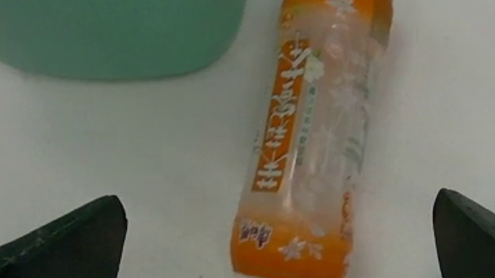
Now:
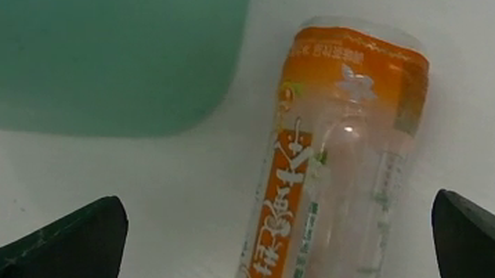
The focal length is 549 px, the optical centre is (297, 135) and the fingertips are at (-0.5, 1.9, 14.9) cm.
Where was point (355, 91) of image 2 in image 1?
[340, 7]
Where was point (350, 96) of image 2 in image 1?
[336, 10]
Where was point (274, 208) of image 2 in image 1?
[281, 98]
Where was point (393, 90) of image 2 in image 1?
[367, 7]
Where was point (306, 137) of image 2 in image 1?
[304, 42]
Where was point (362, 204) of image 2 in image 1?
[349, 89]
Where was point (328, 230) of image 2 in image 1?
[324, 107]
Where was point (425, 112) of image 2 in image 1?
[392, 37]
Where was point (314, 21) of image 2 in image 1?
out of view
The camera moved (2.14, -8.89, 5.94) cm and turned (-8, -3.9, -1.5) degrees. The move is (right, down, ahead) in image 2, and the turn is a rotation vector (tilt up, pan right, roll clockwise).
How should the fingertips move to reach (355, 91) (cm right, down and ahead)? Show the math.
Same point in image 1: (340, 7)
Lens distortion: small
Corrected for the turn = (340, 7) rotated by (8, 3.9, 1.5) degrees = (385, -77)
Shift in y = -77 - 91 = -168 px
Pixels from centre = -77 - 135 = -212 px
Depth = (focal length · move down - pixels from centre · move ahead) / shift = (549 · (-8.89) - (-212) · 5.94) / (-168) = (-4880.61 - (-1259.28)) / (-168) = -3621.33 / (-168) = 21.6 cm
Right of the camera = (x - centre x) · depth / focal length = (355 - 297) · 21.6 / 549 = 2.3 cm
Down from the camera = (y - centre y) · depth / focal length = (91 - 135) · 21.6 / 549 = -1.7 cm
From the fingertips = (right, down, depth) - fingertips = (2.3, -1.7, 21.6) - (-0.5, 1.9, 14.9) = (2.8, -3.6, 6.7) cm
Would closing now pinch that exact spot? no
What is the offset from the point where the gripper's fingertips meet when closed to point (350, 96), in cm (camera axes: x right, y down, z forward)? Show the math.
Same point in image 1: (336, 10)
Lens distortion: small
Corrected for the turn = (336, 10) rotated by (8, 3.9, 1.5) degrees = (381, -74)
Shift in y = -74 - 96 = -170 px
Pixels from centre = -74 - 135 = -209 px
Depth = (focal length · move down - pixels from centre · move ahead) / shift = (549 · (-8.89) - (-209) · 5.94) / (-170) = (-4880.61 - (-1241.46)) / (-170) = -3639.15 / (-170) = 21.4 cm
Right of the camera = (x - centre x) · depth / focal length = (350 - 297) · 21.4 / 549 = 2.1 cm
Down from the camera = (y - centre y) · depth / focal length = (96 - 135) · 21.4 / 549 = -1.5 cm
From the fingertips = (right, down, depth) - fingertips = (2.1, -1.5, 21.4) - (-0.5, 1.9, 14.9) = (2.6, -3.4, 6.5) cm
Would closing now pinch that exact spot? no
